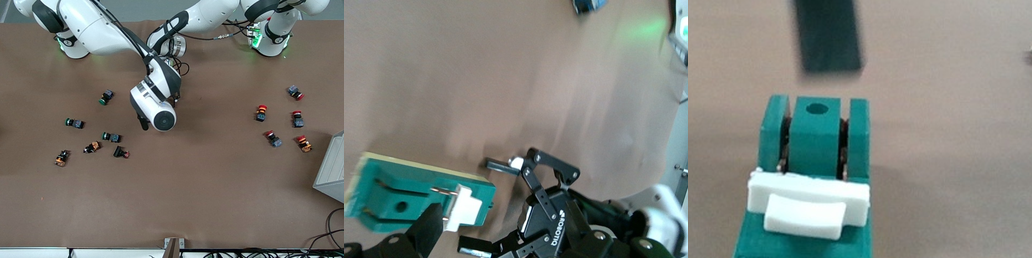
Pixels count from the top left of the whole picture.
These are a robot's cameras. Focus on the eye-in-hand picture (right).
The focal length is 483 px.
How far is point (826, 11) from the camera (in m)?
0.18
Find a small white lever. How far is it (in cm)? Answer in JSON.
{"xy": [807, 202], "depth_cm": 15.5}
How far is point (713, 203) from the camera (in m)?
0.21
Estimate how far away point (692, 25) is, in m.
0.40
